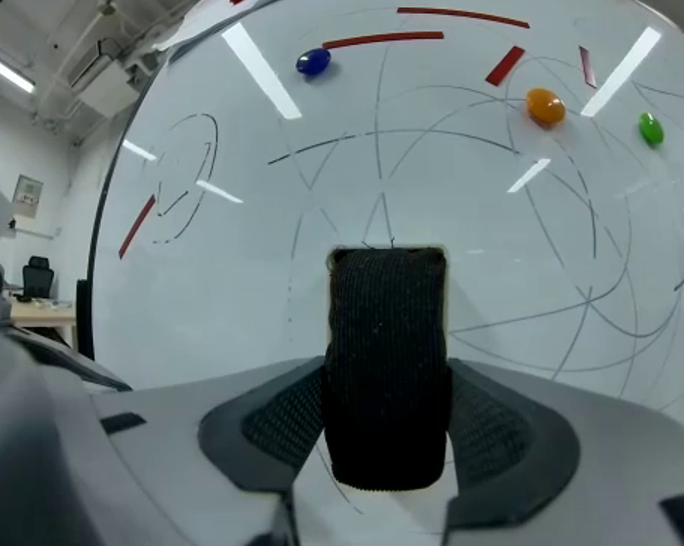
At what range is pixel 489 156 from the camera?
104 millimetres

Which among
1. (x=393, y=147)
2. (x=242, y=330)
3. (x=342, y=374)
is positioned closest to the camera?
(x=342, y=374)

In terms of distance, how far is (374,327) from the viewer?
0.09 metres

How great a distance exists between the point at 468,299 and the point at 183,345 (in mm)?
198

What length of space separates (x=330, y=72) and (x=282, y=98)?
4.3 centimetres

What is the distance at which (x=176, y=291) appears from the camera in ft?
0.54

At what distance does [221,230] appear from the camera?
15.4 centimetres

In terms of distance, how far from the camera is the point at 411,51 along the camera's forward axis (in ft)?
0.40

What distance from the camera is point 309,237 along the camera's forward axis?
13.3cm

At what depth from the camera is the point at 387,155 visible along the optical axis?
12.2cm

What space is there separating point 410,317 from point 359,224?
62mm

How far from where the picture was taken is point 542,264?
0.09 m

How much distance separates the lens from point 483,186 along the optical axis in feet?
0.34

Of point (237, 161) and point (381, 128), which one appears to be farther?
point (237, 161)

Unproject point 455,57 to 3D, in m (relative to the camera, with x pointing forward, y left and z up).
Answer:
(0.112, -0.078, 0.162)

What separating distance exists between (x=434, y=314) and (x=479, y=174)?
3.40 inches

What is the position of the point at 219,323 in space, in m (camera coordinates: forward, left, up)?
(0.149, 0.083, -0.034)

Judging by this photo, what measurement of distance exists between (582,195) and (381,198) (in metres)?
0.13

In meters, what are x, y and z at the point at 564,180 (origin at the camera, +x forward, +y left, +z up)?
(0.088, -0.132, 0.054)

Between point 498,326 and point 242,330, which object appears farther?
point 242,330

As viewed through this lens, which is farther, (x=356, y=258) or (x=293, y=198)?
(x=293, y=198)

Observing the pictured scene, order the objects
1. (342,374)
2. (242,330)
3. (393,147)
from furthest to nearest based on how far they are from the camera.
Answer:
(242,330) → (393,147) → (342,374)

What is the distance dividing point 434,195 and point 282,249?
0.309 ft
